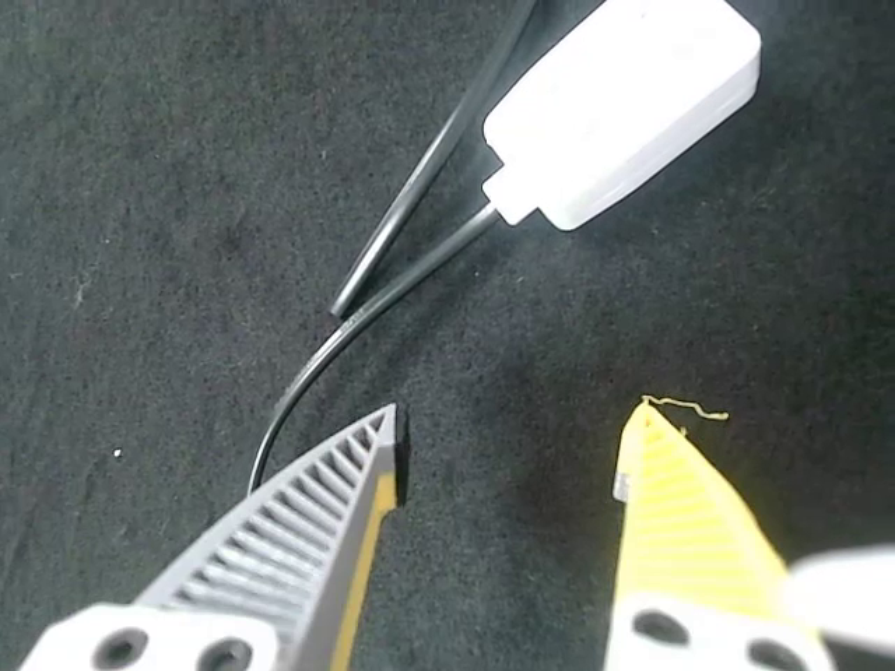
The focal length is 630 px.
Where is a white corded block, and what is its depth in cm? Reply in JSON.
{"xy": [650, 73], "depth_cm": 12.0}
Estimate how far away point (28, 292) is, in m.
0.21
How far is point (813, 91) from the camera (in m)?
0.13
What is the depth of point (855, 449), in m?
0.12
